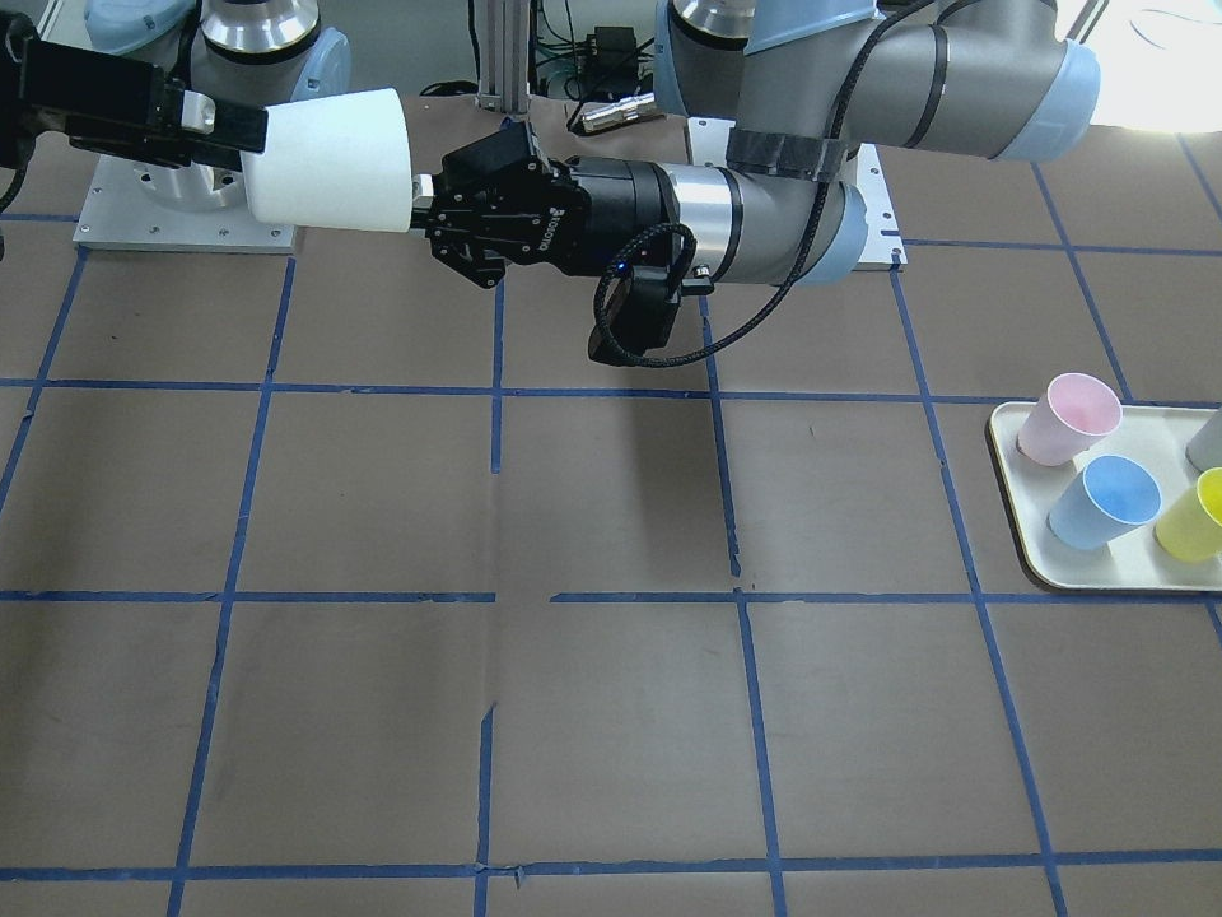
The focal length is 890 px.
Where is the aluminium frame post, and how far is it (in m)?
(504, 26), 1.092 m
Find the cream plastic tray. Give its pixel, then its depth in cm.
(1136, 512), 86.9 cm
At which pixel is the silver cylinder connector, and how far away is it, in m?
(632, 108), 1.187 m
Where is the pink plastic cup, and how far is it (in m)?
(1074, 410), 0.938 m
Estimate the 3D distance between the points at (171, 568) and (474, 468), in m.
0.307
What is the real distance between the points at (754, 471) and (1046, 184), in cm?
62.2
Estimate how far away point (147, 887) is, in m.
0.714
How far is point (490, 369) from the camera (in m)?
0.984
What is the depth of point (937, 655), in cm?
84.1
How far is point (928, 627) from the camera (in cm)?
85.9
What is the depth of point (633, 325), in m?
0.539
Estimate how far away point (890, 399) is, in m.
0.988
